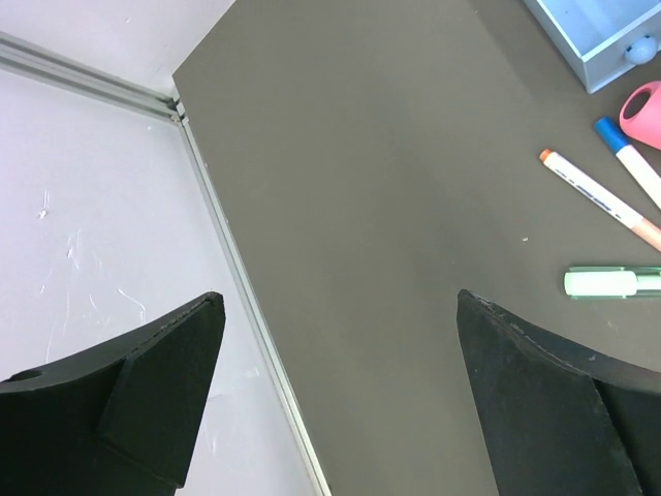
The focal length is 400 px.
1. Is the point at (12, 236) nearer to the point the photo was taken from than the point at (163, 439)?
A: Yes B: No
B: No
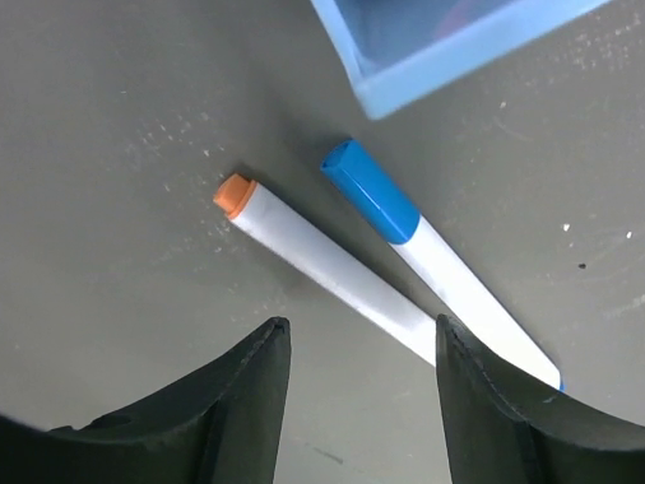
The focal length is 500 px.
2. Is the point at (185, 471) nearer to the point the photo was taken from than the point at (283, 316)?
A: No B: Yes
B: Yes
